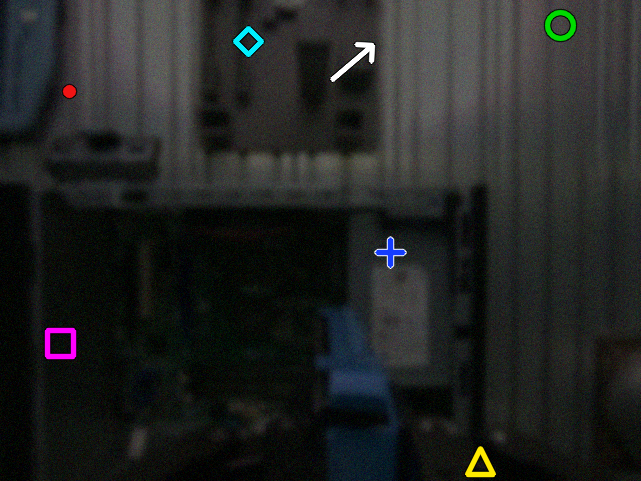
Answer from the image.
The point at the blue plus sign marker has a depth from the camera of 30.4 centimeters.
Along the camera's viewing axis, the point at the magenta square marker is 32.6 centimeters out.
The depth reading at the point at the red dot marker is 45.2 centimeters.
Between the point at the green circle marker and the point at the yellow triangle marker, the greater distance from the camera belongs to the point at the green circle marker.
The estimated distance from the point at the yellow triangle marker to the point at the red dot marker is 53.5 centimeters.
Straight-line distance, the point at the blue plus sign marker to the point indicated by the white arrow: 24.8 centimeters.
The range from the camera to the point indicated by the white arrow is 41.9 centimeters.
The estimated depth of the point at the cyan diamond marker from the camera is 44.5 centimeters.
